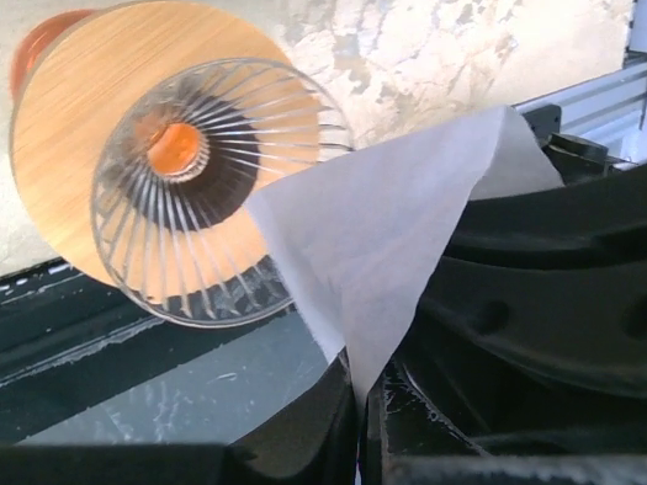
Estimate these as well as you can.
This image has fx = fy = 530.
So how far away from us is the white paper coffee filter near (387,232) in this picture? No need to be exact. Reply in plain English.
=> About 129 millimeters.
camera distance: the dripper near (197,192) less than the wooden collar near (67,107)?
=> Nope
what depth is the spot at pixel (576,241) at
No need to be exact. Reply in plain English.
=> The spot at pixel (576,241) sits about 91 millimeters away.
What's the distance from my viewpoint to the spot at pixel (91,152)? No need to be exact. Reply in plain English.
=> I'd estimate 207 millimeters.
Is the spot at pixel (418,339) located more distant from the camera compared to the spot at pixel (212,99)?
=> Nope
